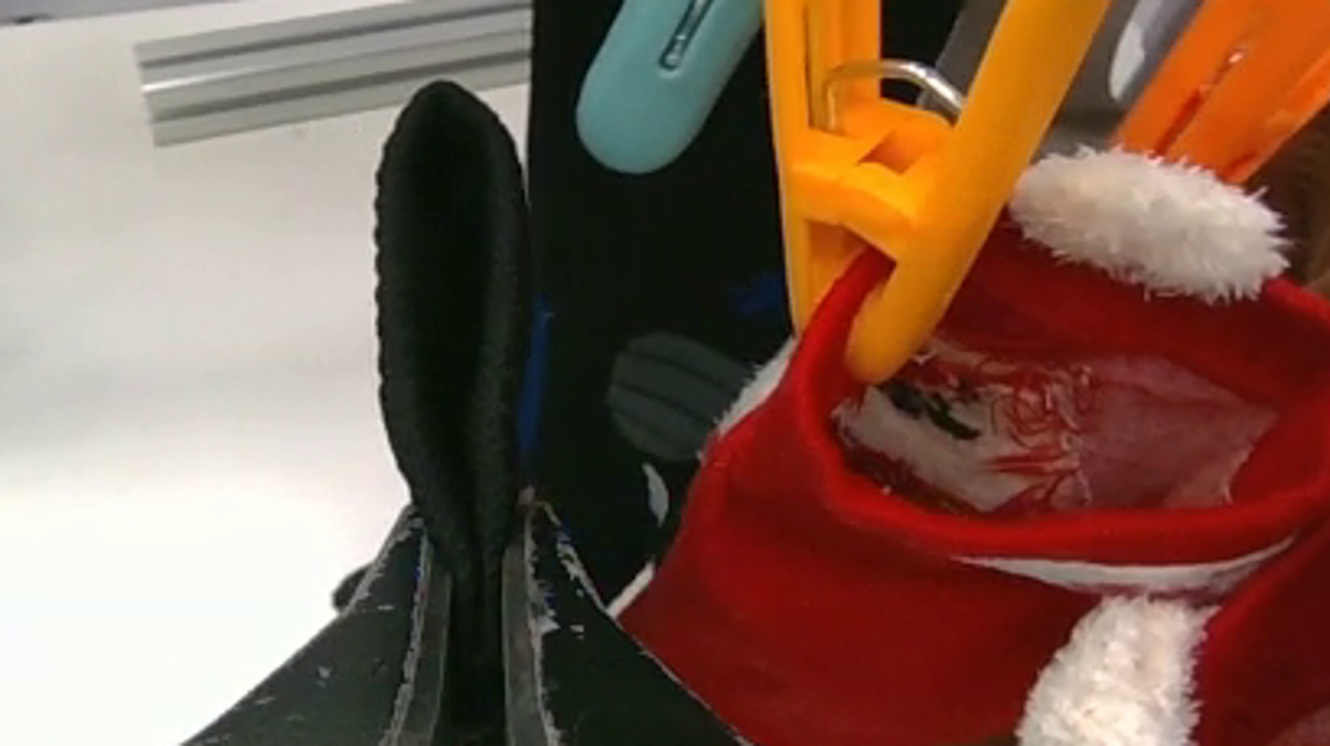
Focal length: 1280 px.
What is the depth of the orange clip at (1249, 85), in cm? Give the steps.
Physical size ~ 2.0 cm
Endpoints: (1183, 36), (1303, 126)
Size in the image = sqrt((1303 - 1183)**2 + (126 - 36)**2) = 150 px
Distance from the camera = focal length * physical size / size in the image = 1280 * 2.0 / 150 = 17.1 cm
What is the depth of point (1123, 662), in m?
0.12
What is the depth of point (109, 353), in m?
0.60
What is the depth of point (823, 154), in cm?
12.9
